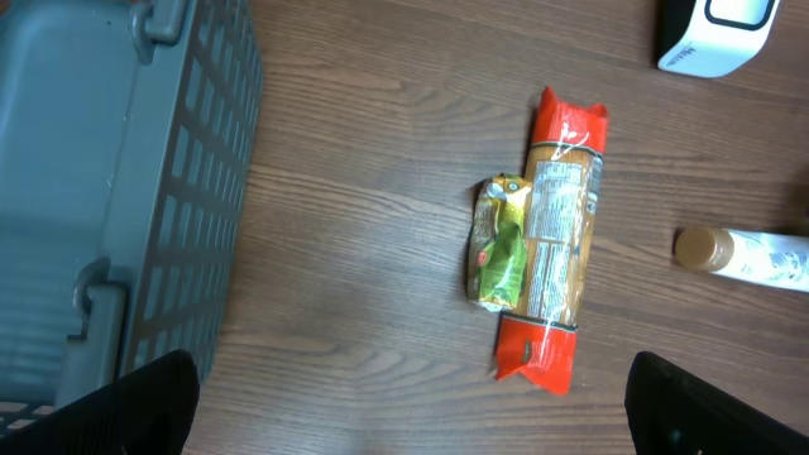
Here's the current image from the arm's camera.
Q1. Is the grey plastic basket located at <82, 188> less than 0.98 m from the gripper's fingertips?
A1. yes

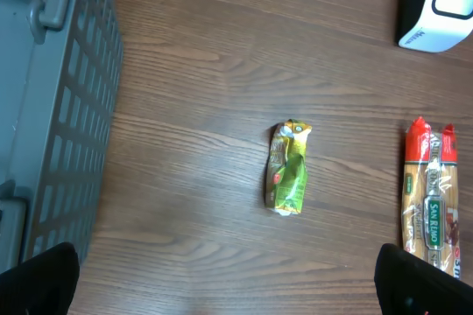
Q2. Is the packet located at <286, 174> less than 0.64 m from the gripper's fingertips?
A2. yes

